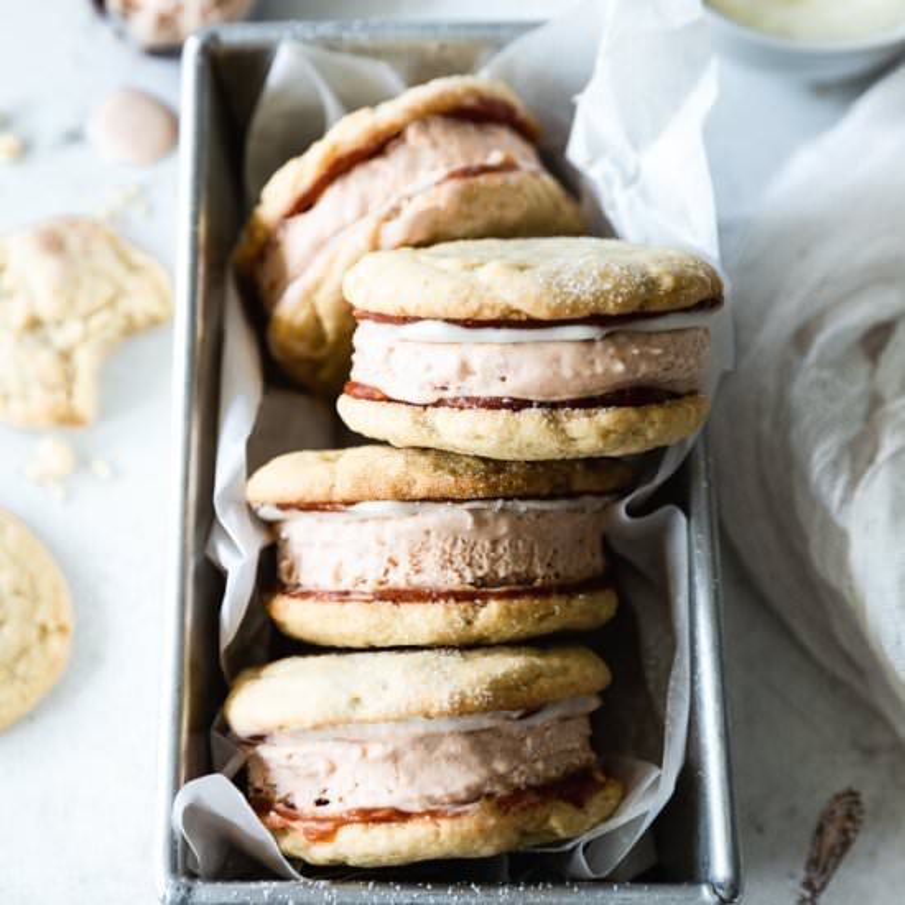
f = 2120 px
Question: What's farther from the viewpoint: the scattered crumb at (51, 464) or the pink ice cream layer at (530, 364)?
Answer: The scattered crumb

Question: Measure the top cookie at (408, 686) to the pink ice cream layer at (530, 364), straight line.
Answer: 6.7 centimeters

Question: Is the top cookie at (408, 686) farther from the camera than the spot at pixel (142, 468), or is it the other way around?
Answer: The spot at pixel (142, 468)

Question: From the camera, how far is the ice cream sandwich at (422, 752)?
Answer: 41.8 centimeters

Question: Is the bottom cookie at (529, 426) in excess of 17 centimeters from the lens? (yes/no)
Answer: Yes

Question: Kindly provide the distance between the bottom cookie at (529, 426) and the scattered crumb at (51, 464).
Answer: 15.0 centimeters

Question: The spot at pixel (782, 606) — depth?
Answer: 50.3 centimeters

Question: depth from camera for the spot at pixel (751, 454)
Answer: 51.0 centimeters

